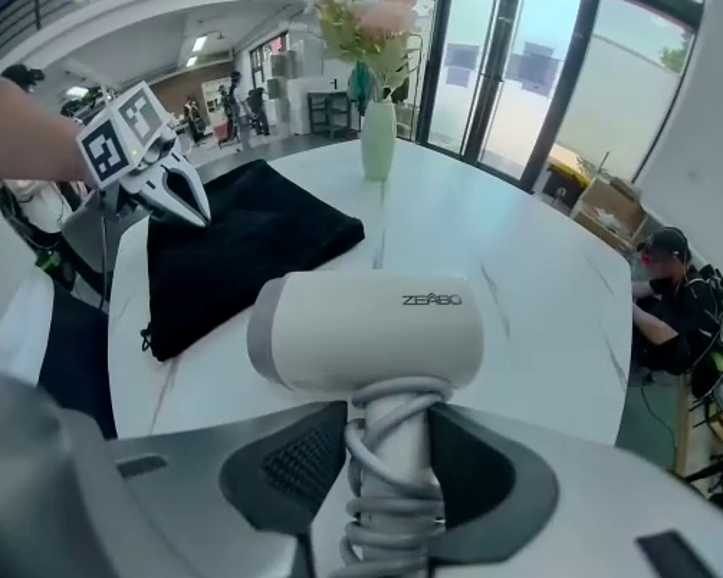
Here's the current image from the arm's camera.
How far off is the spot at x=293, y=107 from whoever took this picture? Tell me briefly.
The z-distance from the camera to the spot at x=293, y=107 is 10.2 feet.

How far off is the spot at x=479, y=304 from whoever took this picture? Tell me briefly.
The z-distance from the camera to the spot at x=479, y=304 is 0.6 feet.

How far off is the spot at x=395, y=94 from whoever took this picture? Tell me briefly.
The z-distance from the camera to the spot at x=395, y=94 is 7.2 feet.

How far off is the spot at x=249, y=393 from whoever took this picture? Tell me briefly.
The z-distance from the camera to the spot at x=249, y=393 is 0.5 feet.

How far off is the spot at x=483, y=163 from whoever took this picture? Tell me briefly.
The z-distance from the camera to the spot at x=483, y=163 is 7.3 feet.

